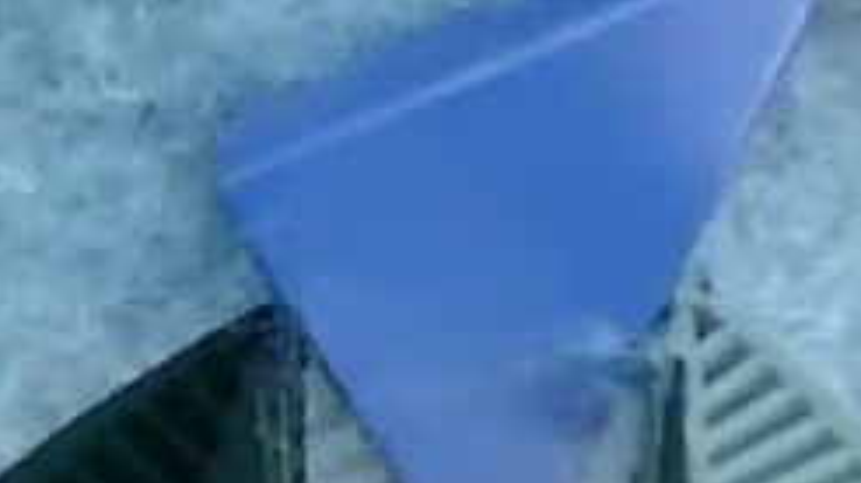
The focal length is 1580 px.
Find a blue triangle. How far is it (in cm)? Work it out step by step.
Pixel: (474, 211)
Edges: (323, 82), (684, 259)
Apparent span = sqrt((684 - 323)^2 + (259 - 82)^2) = 402 px
Actual span: about 2.8 cm
Distance from the camera = focal length * actual span / apparent span = 1580 * 2.8 / 402 = 11.0 cm
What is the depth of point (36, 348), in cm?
12.2
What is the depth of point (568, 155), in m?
0.10
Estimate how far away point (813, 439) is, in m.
0.10
